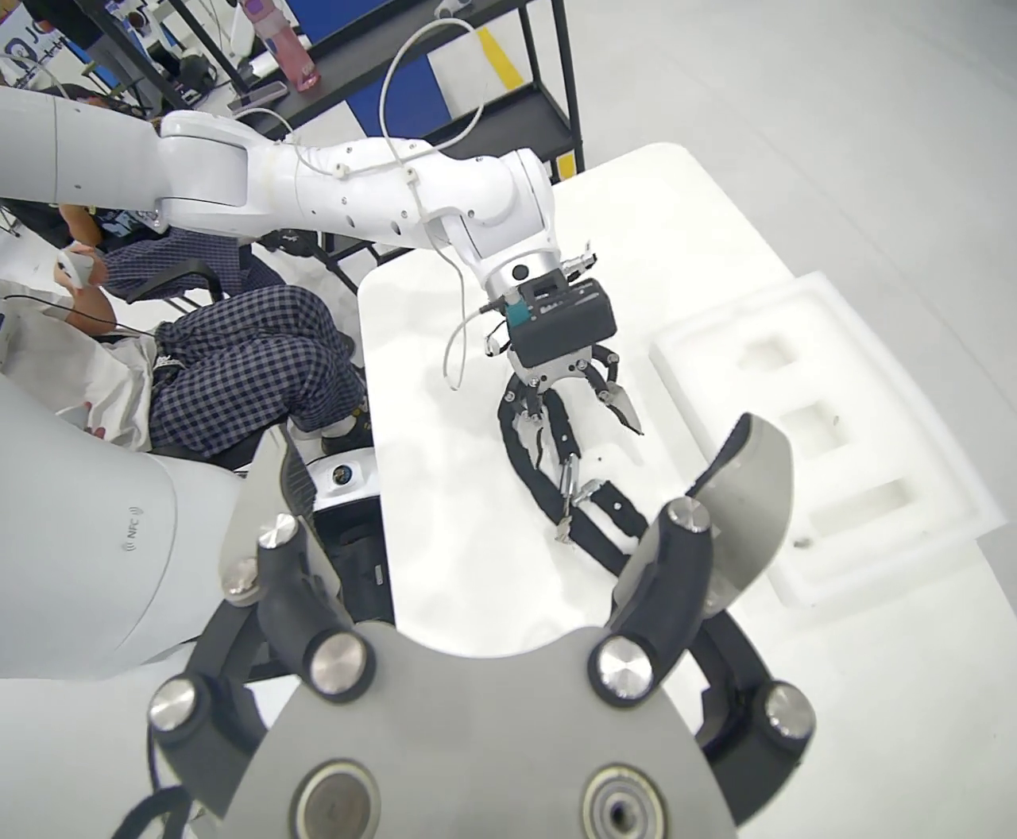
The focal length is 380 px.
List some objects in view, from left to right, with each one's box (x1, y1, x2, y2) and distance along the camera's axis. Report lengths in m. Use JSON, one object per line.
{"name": "black office chair", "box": [124, 259, 287, 471], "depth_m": 0.834}
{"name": "pink water bottle", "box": [242, 0, 320, 91], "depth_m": 0.746}
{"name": "black metal shelf cart", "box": [242, 0, 585, 262], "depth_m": 0.847}
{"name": "black strap", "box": [498, 376, 648, 576], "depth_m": 0.407}
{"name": "white foam tray", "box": [651, 273, 1005, 605], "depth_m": 0.329}

